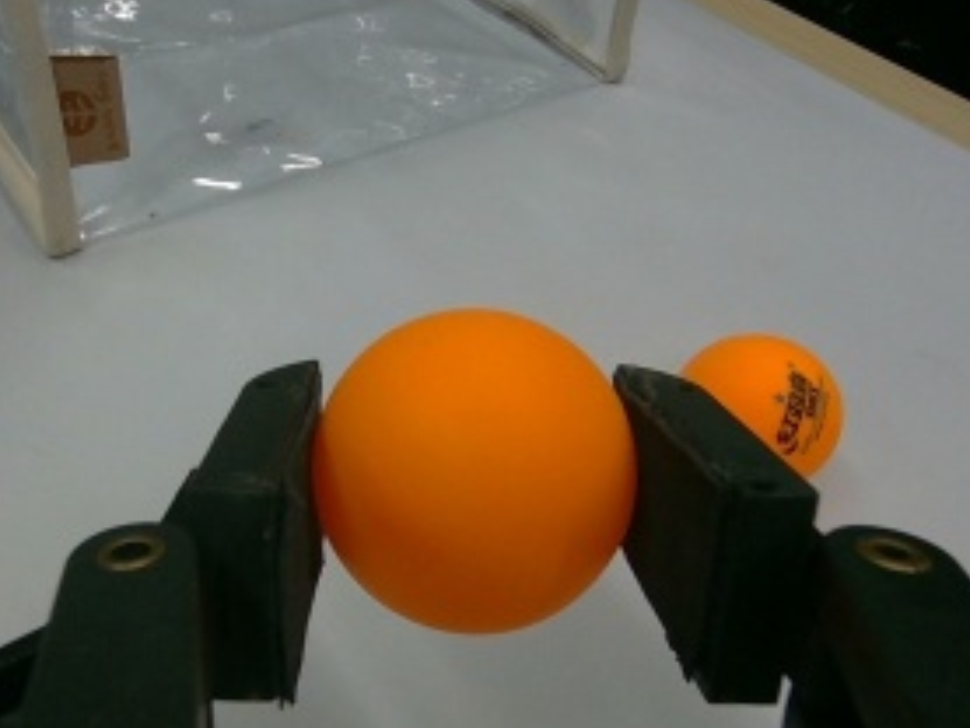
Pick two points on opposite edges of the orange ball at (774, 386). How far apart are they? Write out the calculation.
Physical size ≈ 3.5 cm
Edges: (718, 339), (839, 440)
Size in pixels = √((839 - 718)² + (440 - 339)²) = 158 px
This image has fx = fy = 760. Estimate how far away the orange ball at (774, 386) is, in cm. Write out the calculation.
Depth = focal length × physical size / size in pixels = 760 × 3.5 / 158 = 16.8 cm
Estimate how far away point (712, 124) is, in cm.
31.8
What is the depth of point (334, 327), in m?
0.22
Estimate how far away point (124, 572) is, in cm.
6.5
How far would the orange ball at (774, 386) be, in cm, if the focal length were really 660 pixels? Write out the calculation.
Depth = focal length × physical size / size in pixels = 660 × 3.5 / 158 = 14.6 cm
